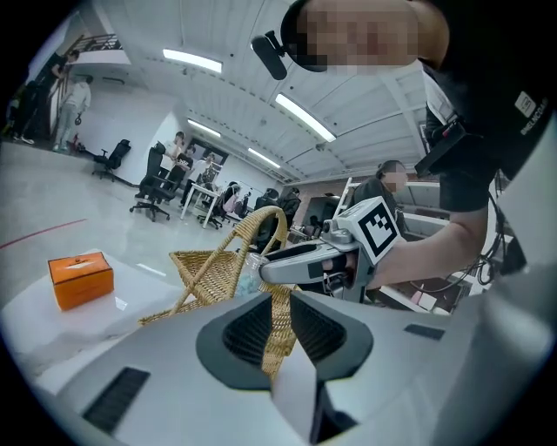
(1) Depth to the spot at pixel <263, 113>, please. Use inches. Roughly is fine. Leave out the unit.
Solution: 97
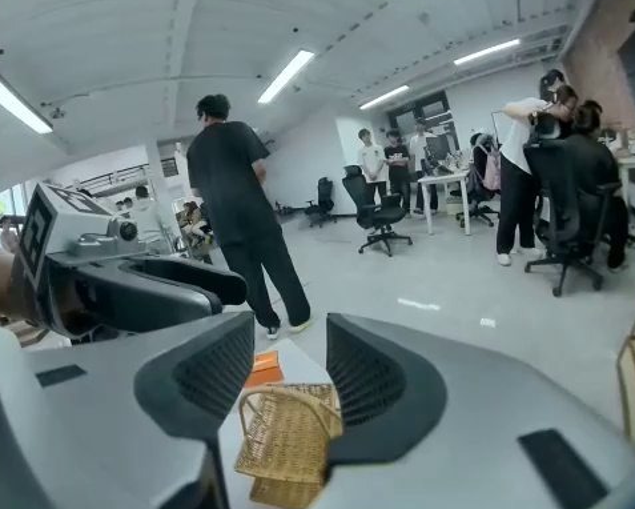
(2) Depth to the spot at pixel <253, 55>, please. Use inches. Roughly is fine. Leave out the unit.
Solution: 67
